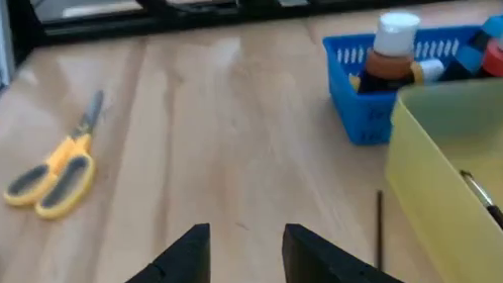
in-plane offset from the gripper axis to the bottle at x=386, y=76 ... Right: 12 cm and up: 4 cm.
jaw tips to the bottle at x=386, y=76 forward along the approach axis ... 17 cm.
